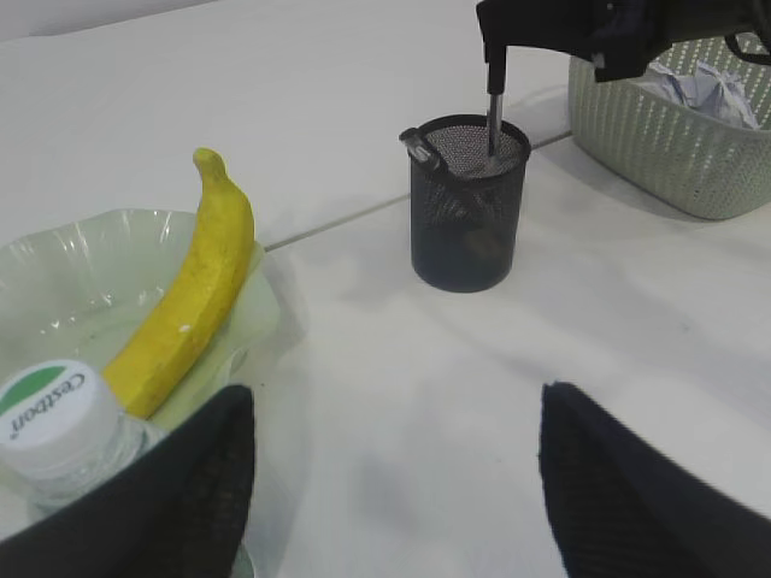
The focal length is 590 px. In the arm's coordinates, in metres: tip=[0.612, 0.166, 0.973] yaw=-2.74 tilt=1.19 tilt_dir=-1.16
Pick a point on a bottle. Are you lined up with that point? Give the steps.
Bottle: at (68, 436)
Where the gripper would land, going straight down: below the picture
Error right in the picture ≈ -0.091 m
Error up in the picture ≈ 0.021 m
Picture right, in the arm's axes = (cos(yaw), sin(yaw)) = (cos(-2.74), sin(-2.74)) = (-0.920, -0.391)
Picture up, in the arm's axes = (-sin(yaw), cos(yaw)) = (0.391, -0.920)
Move = error right · picture right + error up · picture up = -0.091 · (-0.920, -0.391) + 0.021 · (0.391, -0.920) = (0.092, 0.016) m
Goal = tip + move = (0.612, 0.166) + (0.092, 0.016) = (0.704, 0.182) m
Distance to move = √(0.092² + 0.016²) = 0.093 m
Lined up (within 0.02 m)? 0.093 ≥ 0.02, so no
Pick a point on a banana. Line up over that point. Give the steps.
Banana: at (177, 330)
Where the gripper would land, going straight down: below the picture
Error right in the picture ≈ -0.136 m
Error up in the picture ≈ 0.176 m
Picture right, in the arm's axes = (cos(yaw), sin(yaw)) = (cos(-2.74), sin(-2.74)) = (-0.920, -0.391)
Picture up, in the arm's axes = (-sin(yaw), cos(yaw)) = (0.391, -0.920)
Move = error right · picture right + error up · picture up = -0.136 · (-0.920, -0.391) + 0.176 · (0.391, -0.920) = (0.194, -0.109) m
Goal = tip + move = (0.612, 0.166) + (0.194, -0.109) = (0.806, 0.057) m
Distance to move = √(0.194² + (-0.109)²) = 0.223 m
Lined up already (within 0.02 m)? 0.223 ≥ 0.02, so no
